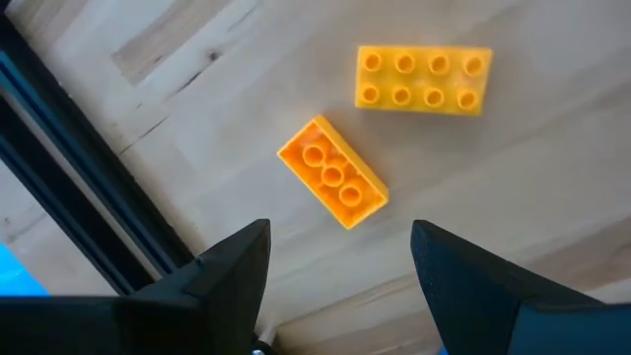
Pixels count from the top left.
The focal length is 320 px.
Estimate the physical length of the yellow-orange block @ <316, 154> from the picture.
I'd guess 6.4 cm.
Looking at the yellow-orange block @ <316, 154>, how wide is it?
Around 3.5 cm, I'd say.
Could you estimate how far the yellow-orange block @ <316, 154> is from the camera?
I'd say 19.1 cm.
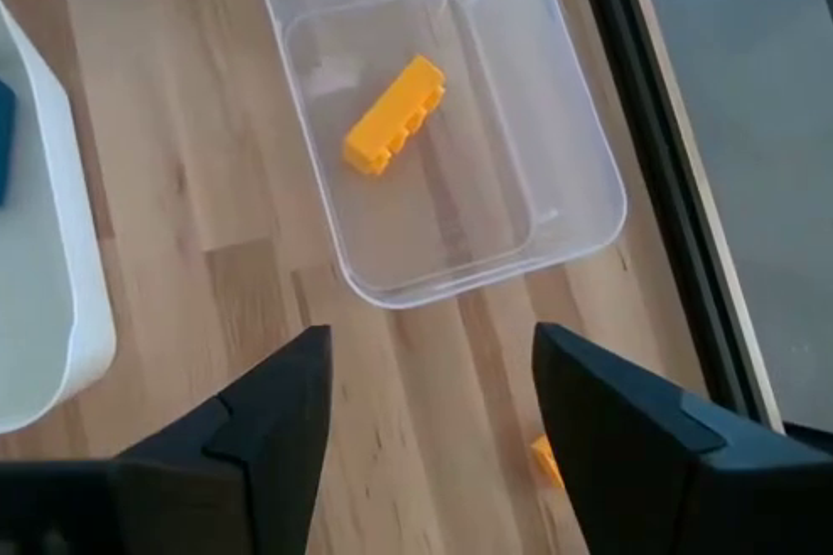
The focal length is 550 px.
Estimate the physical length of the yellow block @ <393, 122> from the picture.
I'd guess 7.2 cm.
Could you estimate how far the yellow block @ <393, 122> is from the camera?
I'd say 29.9 cm.
